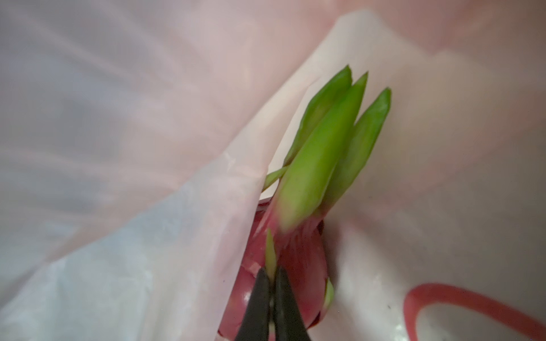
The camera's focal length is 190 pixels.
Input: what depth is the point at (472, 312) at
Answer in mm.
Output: 67 mm.
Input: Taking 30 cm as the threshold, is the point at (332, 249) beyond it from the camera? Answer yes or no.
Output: No.
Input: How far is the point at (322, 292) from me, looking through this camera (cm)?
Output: 10.9 cm.
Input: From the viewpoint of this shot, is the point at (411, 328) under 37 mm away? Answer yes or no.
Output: No.
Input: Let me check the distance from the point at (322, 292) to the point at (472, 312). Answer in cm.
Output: 6.2 cm.
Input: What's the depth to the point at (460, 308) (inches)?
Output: 2.8 in.
